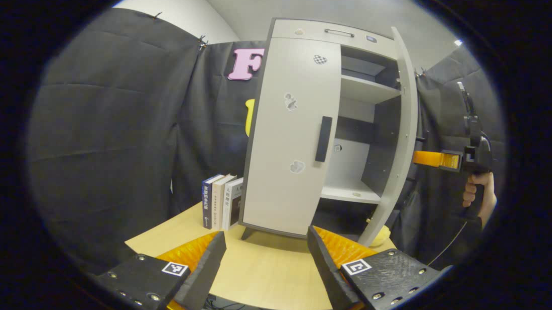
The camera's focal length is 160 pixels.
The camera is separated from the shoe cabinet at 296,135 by 548 millimeters.
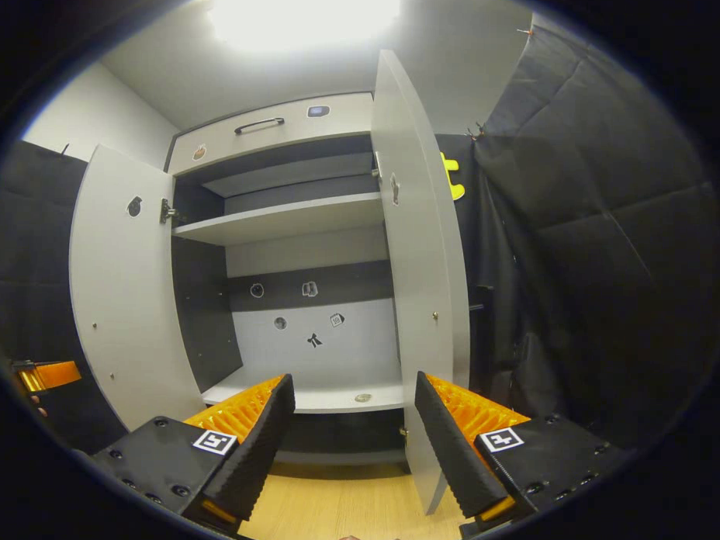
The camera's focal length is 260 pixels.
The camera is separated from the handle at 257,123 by 374 millimeters.
